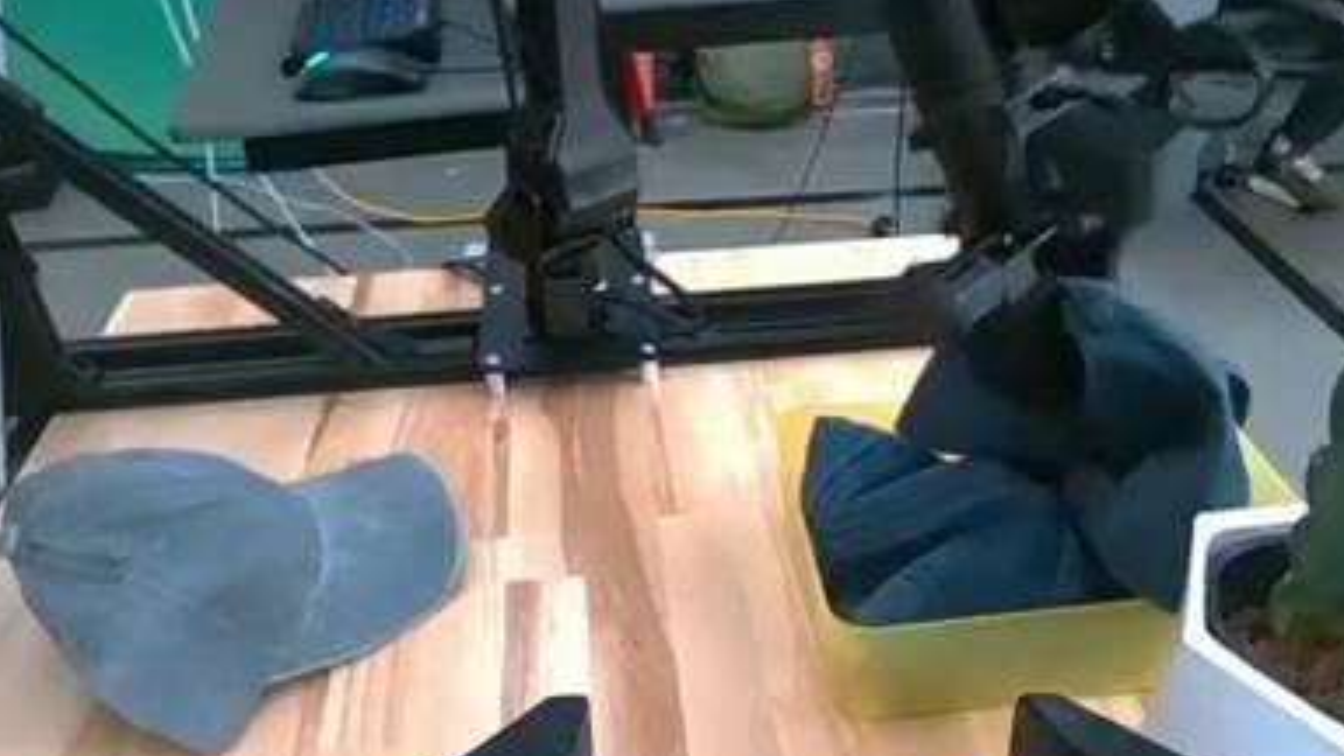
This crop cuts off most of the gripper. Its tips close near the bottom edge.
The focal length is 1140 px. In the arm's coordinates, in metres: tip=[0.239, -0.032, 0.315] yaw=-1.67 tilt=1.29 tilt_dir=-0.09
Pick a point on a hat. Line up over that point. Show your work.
Hat: at (1083, 404)
Where the gripper would land: below the image
Offset right in the image ≈ 0.149 m
Offset up in the image ≈ 0.379 m
Image right, in the arm's axes = (cos(yaw), sin(yaw)) = (cos(-1.67), sin(-1.67)) = (-0.099, -0.995)
Image up, in the arm's axes = (-sin(yaw), cos(yaw)) = (0.995, -0.099)
Move = offset right · image right + offset up · image up = 0.149 · (-0.099, -0.995) + 0.379 · (0.995, -0.099) = (0.362, -0.186) m
Goal = tip + move = (0.239, -0.032) + (0.362, -0.186) = (0.601, -0.218) m
Distance to move = √(0.362² + (-0.186)²) = 0.407 m
Lined up before moving (within 0.02 m)? 0.407 ≥ 0.02, so no
